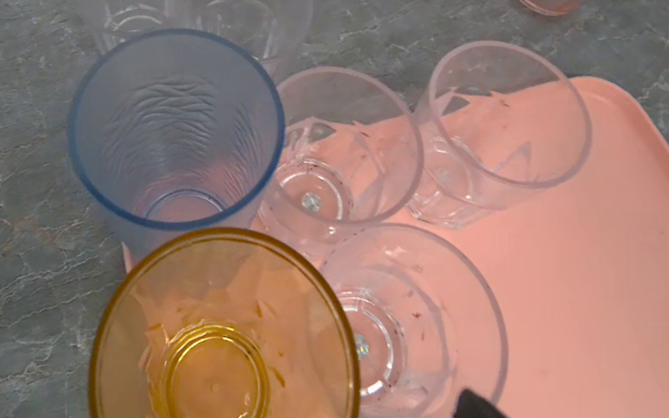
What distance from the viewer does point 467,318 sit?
25.6cm

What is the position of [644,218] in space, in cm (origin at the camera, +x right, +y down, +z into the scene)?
(20.2, 0.1, 38.8)

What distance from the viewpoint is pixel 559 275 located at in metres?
0.36

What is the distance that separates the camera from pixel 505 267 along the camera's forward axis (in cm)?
35.1

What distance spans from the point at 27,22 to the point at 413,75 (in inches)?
12.05

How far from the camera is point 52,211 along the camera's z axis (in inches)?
11.38

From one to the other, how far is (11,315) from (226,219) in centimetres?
18.9

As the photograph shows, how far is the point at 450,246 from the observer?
0.802 ft

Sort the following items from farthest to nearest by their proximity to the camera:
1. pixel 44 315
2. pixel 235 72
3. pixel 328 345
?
pixel 44 315, pixel 235 72, pixel 328 345

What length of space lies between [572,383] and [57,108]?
0.36 metres

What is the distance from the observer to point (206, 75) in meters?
0.20

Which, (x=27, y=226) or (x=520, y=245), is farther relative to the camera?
(x=520, y=245)

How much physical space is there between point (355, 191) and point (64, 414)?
215 millimetres

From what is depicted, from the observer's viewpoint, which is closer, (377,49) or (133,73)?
(133,73)

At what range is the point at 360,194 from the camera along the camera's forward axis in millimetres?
341

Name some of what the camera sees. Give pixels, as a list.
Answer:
- blue glass (174, 132)
- amber glass (218, 386)

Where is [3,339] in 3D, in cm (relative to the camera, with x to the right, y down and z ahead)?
(-19.1, 7.2, 26.0)

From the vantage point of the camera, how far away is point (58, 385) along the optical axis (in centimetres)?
26.2
